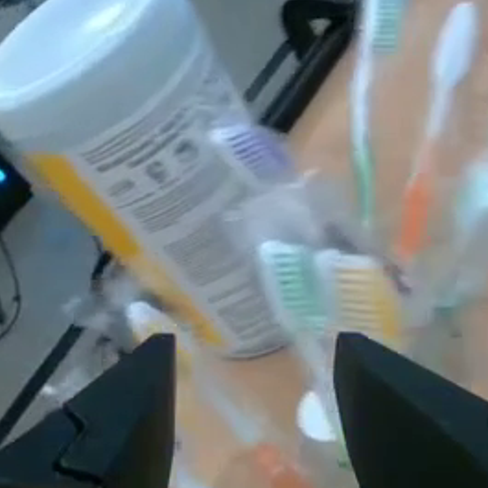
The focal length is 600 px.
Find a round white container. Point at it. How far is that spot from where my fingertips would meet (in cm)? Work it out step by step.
Where the fingertips would meet: at (251, 353), depth: about 11.0 cm
Round white container: at (107, 94), depth: about 23.7 cm
Ahead = object depth - fingertip depth = 23.7 - 11.0 = 12.7 cm
Right of the fingertips: about -4.5 cm
Down from the fingertips: about -8.0 cm
Distance = sqrt(ahead^2 + right^2 + down^2) = sqrt(12.7^2 + (-4.5)^2 + (-8.0)^2) = 15.7 cm
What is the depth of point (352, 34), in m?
0.522
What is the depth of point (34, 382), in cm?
177.2
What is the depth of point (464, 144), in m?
0.390
